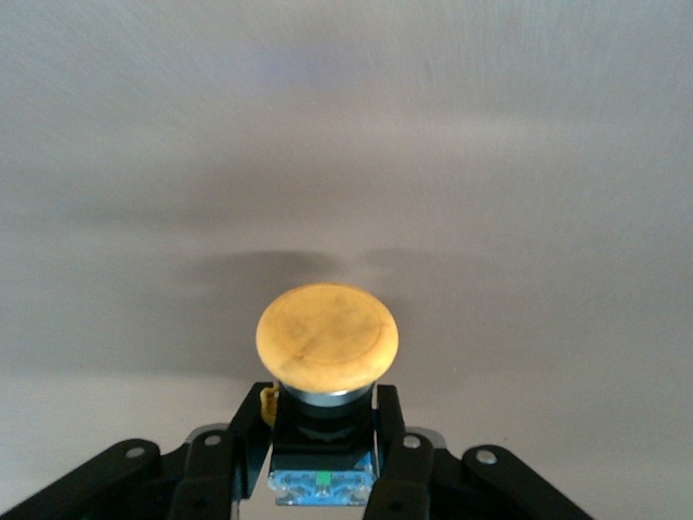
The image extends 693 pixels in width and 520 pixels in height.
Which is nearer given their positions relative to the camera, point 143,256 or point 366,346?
point 366,346

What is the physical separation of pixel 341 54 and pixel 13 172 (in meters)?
0.113

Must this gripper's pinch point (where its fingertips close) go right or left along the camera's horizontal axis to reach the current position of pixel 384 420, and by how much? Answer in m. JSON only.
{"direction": "right", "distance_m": 0.021}

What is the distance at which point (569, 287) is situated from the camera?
0.523 feet

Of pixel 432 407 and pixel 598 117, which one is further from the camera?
pixel 432 407

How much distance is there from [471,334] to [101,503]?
13.3 cm

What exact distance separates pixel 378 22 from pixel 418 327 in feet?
0.357

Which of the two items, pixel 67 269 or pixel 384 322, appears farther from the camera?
pixel 67 269

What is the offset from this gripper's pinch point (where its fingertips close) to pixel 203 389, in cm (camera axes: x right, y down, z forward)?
(-5.5, -0.6, 2.3)

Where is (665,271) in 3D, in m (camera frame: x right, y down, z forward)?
(0.118, 0.003, 0.156)

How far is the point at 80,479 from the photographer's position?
98 mm

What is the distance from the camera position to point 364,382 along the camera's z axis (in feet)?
0.379

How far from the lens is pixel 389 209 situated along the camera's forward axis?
0.470 ft

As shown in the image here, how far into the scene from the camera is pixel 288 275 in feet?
0.514

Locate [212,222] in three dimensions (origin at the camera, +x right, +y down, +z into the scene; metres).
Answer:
(-0.048, -0.015, 0.146)

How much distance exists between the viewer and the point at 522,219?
0.145 metres

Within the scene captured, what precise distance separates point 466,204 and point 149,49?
10.7 cm

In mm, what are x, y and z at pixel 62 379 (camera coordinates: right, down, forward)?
(-127, 51, 184)

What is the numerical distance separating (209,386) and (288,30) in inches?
5.72

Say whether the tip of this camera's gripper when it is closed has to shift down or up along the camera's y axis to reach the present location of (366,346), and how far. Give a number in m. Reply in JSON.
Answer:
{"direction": "up", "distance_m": 0.039}

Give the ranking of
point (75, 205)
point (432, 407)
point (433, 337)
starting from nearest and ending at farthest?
point (75, 205) < point (433, 337) < point (432, 407)

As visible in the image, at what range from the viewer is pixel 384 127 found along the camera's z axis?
12.9 centimetres

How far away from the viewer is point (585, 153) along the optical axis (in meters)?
0.133

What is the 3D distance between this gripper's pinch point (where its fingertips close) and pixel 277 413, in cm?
3.5

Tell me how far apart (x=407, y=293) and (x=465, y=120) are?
0.065 metres

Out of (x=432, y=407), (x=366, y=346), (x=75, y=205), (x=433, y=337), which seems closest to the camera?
(x=366, y=346)

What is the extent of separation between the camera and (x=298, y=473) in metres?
0.137
